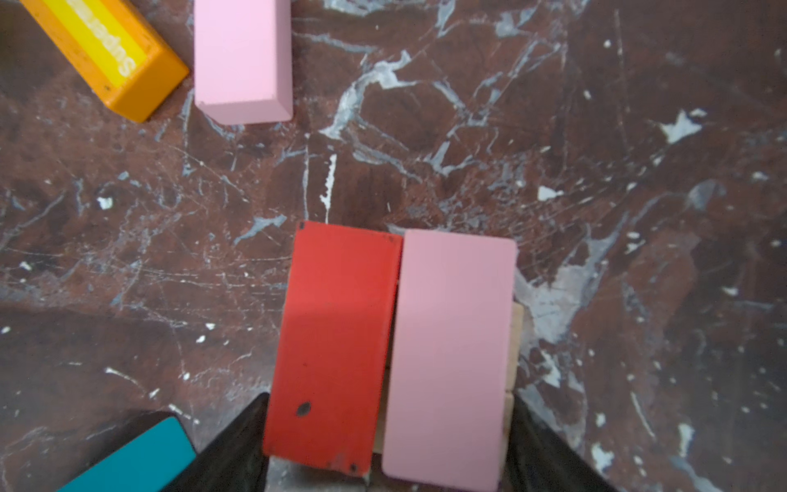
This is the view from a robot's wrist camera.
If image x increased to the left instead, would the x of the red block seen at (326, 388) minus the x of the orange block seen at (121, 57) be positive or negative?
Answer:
negative
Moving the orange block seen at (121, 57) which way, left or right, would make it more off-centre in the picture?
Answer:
left
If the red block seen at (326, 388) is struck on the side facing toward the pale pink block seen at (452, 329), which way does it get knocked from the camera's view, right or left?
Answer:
left
